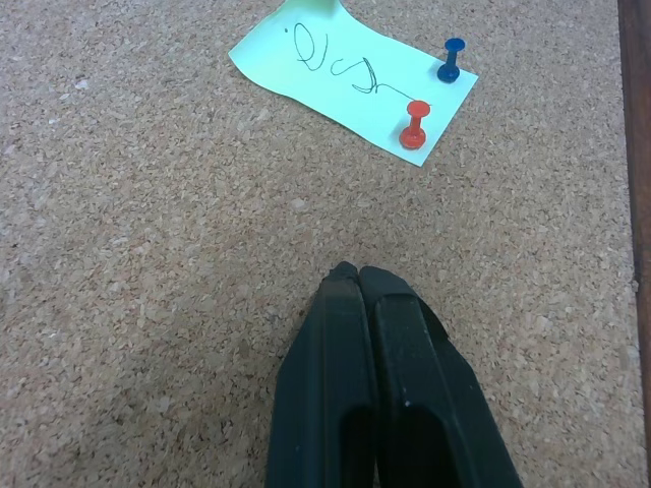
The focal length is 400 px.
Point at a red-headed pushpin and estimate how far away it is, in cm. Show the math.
Position in the image: (412, 125)
Opposite edges: (410, 148), (421, 101)
Apparent size = sqrt((421 - 410)**2 + (148 - 101)**2) = 48 px
Actual size ~ 1.5 cm
Depth = focal length * actual size / apparent size = 400 * 1.5 / 48 = 12.5 cm
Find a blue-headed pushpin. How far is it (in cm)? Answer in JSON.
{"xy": [450, 61], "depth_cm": 13.9}
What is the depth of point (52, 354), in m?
0.093
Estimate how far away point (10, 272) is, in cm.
10.1
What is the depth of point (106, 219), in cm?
11.0
